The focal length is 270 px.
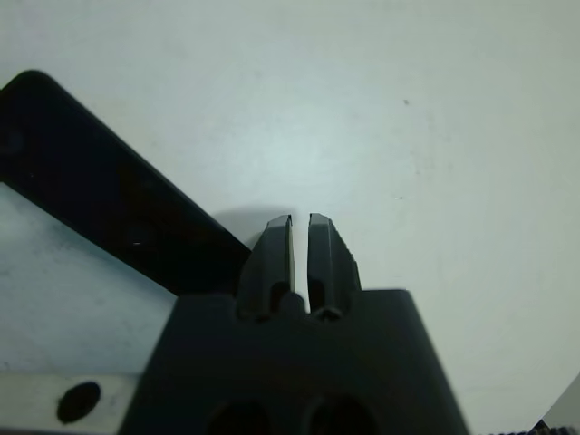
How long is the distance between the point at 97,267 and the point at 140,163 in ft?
0.131

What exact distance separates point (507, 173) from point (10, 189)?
27.2 centimetres

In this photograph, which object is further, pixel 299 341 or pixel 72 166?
pixel 72 166

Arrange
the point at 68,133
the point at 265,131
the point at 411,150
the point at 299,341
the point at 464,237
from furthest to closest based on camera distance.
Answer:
1. the point at 464,237
2. the point at 411,150
3. the point at 265,131
4. the point at 68,133
5. the point at 299,341

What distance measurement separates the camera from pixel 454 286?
0.662 feet

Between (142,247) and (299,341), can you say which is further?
(142,247)

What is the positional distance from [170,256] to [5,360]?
0.211 feet

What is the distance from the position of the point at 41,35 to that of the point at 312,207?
4.22 inches

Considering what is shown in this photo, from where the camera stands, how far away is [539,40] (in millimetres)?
179

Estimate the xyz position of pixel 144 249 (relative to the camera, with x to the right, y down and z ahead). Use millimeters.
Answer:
(-54, 6, 94)

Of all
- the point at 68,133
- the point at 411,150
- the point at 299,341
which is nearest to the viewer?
the point at 299,341

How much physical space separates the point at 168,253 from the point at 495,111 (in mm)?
211

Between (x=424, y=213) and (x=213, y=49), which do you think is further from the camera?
(x=424, y=213)

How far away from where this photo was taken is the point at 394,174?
14.7cm

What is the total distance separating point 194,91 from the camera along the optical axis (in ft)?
0.309

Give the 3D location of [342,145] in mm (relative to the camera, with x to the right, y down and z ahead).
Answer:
(20, -41, 127)

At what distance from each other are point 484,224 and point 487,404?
0.227 metres

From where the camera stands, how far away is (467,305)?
0.218 m

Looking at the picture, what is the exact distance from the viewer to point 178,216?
97 millimetres

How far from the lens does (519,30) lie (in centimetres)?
16.7

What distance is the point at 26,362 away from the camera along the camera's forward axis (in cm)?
9.0

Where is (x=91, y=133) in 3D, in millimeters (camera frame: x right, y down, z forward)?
(-62, -29, 79)

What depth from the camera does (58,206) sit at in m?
0.079
